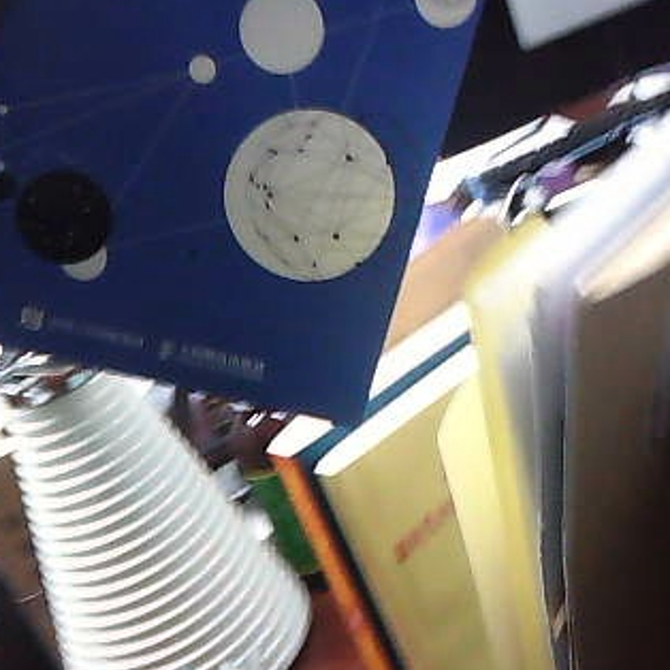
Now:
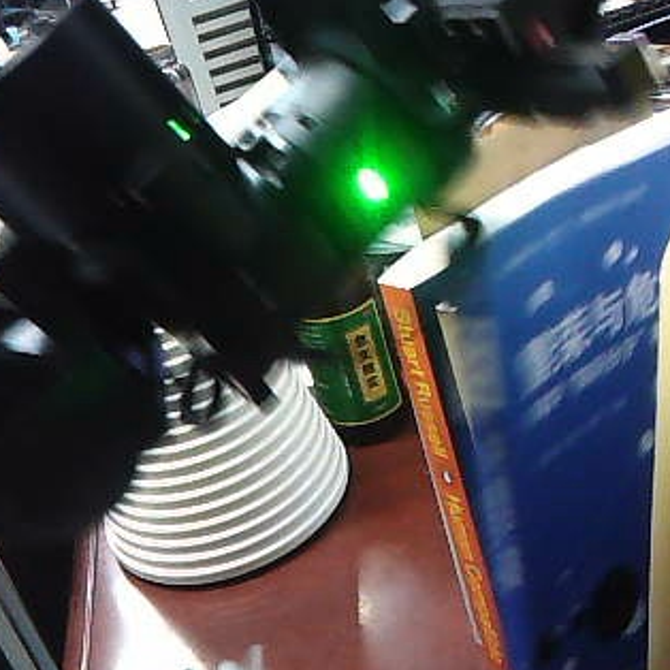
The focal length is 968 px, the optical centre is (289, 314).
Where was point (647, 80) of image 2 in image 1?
moved
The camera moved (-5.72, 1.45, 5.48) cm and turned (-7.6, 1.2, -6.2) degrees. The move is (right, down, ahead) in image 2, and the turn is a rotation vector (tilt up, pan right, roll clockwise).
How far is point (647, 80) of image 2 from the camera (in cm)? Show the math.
Same point in image 1: it moved, so can't triangulate
Estimated depth ≈ 24.0 cm
